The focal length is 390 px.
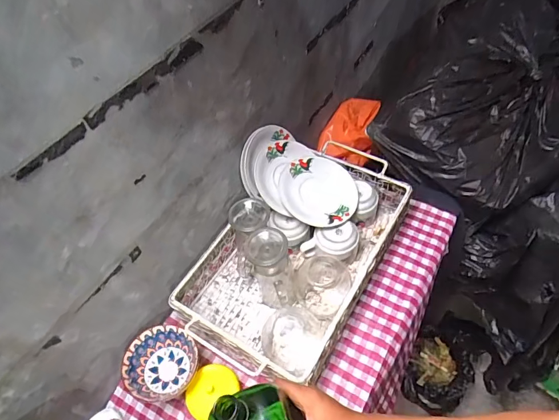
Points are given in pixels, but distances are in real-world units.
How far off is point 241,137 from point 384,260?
0.344 meters

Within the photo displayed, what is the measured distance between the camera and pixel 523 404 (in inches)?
50.65

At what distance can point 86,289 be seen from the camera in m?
0.490

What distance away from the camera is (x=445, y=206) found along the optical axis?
0.808 m

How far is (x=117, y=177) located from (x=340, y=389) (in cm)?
44.0

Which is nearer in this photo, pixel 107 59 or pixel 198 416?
pixel 107 59

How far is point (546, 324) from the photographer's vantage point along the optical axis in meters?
0.820

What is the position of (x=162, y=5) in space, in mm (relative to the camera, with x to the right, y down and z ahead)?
(-126, -221, 419)

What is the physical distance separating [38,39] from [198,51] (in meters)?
0.203

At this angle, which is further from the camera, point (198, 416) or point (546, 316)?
point (546, 316)

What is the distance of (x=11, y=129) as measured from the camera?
0.339 metres

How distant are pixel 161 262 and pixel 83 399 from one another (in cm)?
22.7

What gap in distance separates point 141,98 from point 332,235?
0.388m

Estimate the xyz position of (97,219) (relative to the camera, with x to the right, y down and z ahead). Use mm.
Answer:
(-219, 12, 464)

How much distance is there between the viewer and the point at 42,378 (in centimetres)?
48.4

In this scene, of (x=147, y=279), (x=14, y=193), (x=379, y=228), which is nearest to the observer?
(x=14, y=193)

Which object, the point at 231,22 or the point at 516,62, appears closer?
the point at 231,22

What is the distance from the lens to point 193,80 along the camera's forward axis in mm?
512

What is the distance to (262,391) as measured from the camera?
1.460 feet

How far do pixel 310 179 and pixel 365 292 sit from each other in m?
0.229

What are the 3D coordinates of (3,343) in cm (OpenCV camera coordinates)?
(-29.6, 14.3, 41.1)

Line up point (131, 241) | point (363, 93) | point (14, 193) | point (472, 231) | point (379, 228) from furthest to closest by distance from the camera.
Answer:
point (363, 93), point (472, 231), point (379, 228), point (131, 241), point (14, 193)

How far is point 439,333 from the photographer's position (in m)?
1.233
